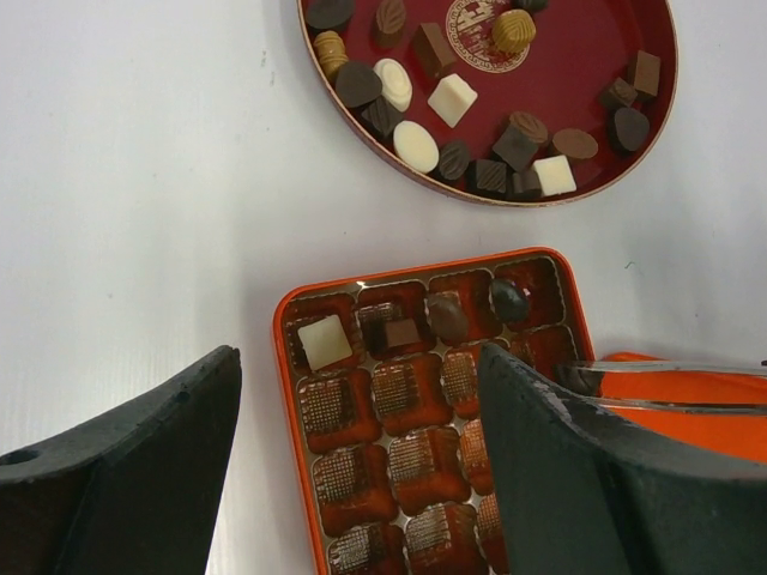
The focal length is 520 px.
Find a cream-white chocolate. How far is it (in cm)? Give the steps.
Position in the image: (392, 74)
Edges: (386, 59), (403, 110)
Apparent span = sqrt((403 - 386)^2 + (110 - 59)^2) = 54 px
Real span: about 3.7 cm
Depth = focal length * real span / apparent span = 520 * 3.7 / 54 = 35.6 cm
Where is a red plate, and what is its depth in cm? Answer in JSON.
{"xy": [548, 84], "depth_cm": 40.5}
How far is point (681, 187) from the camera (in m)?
0.417
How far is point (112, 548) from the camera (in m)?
0.071
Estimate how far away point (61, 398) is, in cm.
29.7
